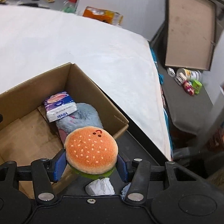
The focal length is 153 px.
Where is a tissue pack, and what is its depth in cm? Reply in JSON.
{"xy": [60, 110], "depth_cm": 24.7}
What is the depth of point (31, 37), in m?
0.43
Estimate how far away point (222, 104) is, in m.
0.27
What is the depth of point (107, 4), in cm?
121.5
